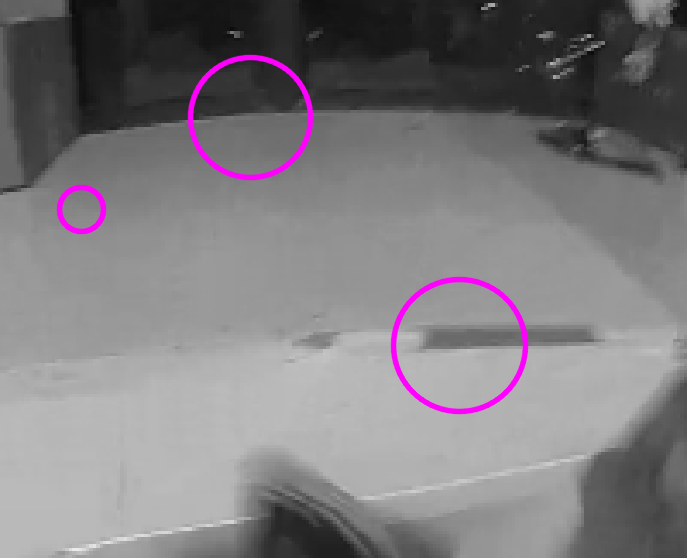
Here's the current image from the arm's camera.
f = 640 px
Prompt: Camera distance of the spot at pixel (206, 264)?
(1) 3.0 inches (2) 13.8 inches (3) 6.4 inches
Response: 2

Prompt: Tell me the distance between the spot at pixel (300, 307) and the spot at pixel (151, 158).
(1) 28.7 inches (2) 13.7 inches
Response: 2

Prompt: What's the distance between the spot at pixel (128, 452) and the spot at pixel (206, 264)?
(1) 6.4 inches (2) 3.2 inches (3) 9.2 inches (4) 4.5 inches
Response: 4

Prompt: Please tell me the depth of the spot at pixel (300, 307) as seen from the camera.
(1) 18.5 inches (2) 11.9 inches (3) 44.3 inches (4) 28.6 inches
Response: 2

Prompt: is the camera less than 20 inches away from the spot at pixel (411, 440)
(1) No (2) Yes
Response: 2

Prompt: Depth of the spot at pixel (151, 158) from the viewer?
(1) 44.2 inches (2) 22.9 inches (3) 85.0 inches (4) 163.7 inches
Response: 2

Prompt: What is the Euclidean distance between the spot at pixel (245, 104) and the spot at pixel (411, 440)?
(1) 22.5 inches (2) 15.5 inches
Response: 1

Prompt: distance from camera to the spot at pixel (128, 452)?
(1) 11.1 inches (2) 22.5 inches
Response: 1

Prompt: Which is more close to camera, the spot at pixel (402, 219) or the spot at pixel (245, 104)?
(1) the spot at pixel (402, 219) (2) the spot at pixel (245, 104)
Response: 1

